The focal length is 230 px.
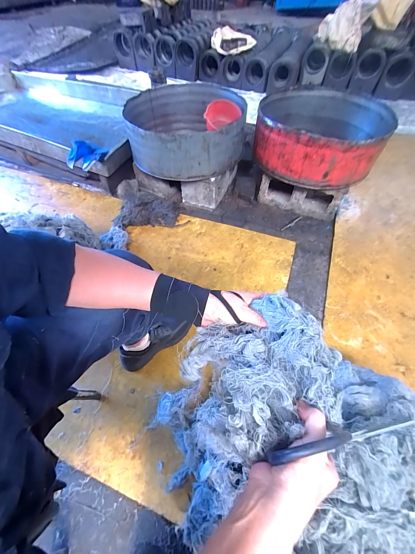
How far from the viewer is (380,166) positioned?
136.7 centimetres

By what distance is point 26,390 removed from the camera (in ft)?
1.180

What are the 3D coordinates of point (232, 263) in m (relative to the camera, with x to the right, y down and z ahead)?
(0.108, -0.057, 1.005)

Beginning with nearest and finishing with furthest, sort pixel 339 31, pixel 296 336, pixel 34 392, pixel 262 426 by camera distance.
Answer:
1. pixel 262 426
2. pixel 296 336
3. pixel 34 392
4. pixel 339 31

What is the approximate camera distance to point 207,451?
572 mm

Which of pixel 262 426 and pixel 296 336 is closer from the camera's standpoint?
pixel 262 426

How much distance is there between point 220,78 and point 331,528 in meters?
2.904

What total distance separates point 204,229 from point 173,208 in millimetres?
204

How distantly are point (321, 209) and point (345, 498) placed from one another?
108.5cm

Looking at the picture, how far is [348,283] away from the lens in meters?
0.919

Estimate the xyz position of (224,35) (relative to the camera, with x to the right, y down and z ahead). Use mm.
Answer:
(137, -1998, 1937)

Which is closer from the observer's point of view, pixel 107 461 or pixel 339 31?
pixel 107 461

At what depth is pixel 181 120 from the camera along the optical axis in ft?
4.399

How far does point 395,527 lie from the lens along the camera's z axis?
38.7cm

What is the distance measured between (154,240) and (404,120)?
2128mm

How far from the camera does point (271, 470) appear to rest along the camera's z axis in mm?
236

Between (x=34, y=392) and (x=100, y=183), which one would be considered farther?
(x=100, y=183)

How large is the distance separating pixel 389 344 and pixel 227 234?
73.9 cm

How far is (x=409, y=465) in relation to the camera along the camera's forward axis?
510mm

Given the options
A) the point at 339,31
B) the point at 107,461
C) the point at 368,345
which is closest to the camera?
the point at 107,461

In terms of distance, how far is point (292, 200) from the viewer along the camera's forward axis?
3.667 ft

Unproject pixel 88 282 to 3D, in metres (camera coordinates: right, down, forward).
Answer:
(-0.167, 0.008, 0.327)

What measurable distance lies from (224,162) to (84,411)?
1.086 m
